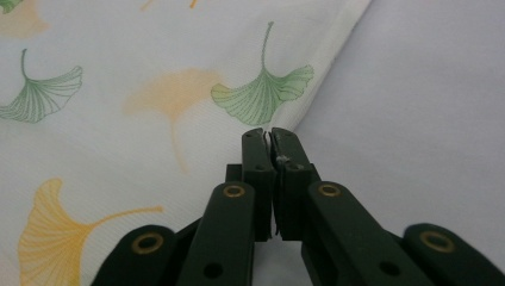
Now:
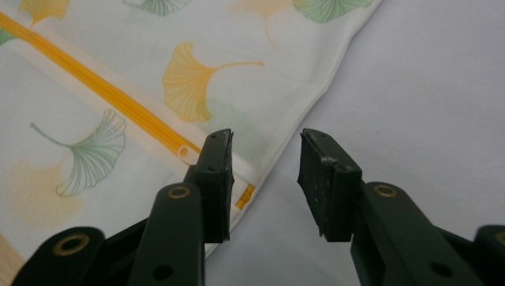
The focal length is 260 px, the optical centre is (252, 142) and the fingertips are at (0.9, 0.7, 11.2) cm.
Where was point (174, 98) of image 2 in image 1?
[36, 275]
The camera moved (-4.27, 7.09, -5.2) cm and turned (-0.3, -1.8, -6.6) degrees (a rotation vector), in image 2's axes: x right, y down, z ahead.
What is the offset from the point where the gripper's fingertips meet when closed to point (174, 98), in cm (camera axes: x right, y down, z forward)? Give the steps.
Match in image 1: (36, 275)
Lens distortion: small
With the camera's turn undone = (36, 275) rotated by (0.3, 1.8, 6.6) degrees = (37, 245)
Disparity in y = 245 - 98 = 147 px
Pixels from centre = 245 - 142 = 103 px
Depth = (focal length · move down - pixels from centre · move ahead) / disparity = (260 · 7.09 - 103 · (-5.2)) / 147 = (1843.4 - (-535.6)) / 147 = 2379 / 147 = 16.2 cm
Right of the camera = (x - centre x) · depth / focal length = (174 - 252) · 16.2 / 260 = -4.9 cm
Down from the camera = (y - centre y) · depth / focal length = (98 - 142) · 16.2 / 260 = -2.7 cm
Offset = (right, down, depth) - fingertips = (-4.9, -2.7, 16.2) - (0.9, 0.7, 11.2) = (-5.8, -3.4, 5.0) cm
Between the fingers? no
